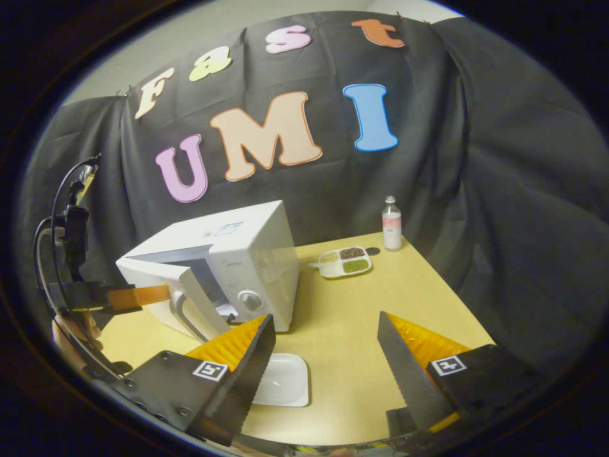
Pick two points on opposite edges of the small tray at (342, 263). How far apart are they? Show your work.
True span ≈ 16.8 cm
Edges: (318, 267), (370, 257)
Apparent span = √((370 - 318)² + (267 - 257)²) = 53 px
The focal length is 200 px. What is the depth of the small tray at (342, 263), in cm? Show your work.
Depth = focal length × true span / apparent span = 200 × 16.8 / 53 = 63.4 cm
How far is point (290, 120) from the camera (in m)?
0.593
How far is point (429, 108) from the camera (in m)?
0.547
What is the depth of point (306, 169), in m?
0.682
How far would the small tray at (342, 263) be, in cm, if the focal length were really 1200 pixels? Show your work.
Depth = focal length × true span / apparent span = 1200 × 16.8 / 53 = 380.4 cm
